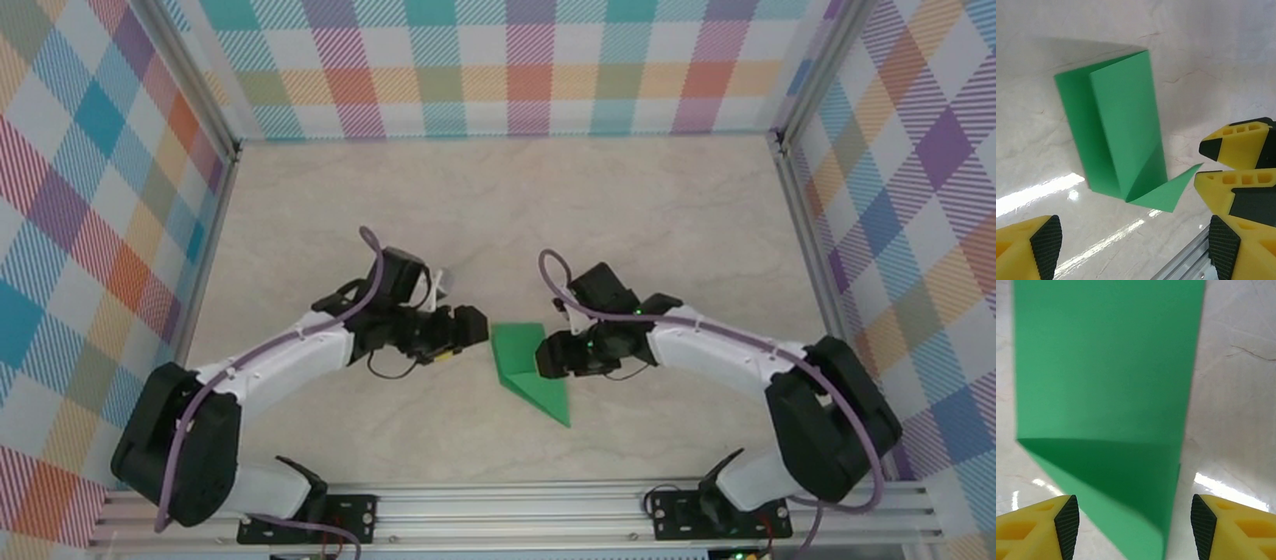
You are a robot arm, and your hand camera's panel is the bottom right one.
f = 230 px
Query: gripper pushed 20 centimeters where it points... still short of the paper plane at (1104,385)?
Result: No.
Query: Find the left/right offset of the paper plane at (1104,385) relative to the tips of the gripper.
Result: Left by 0.018 meters.
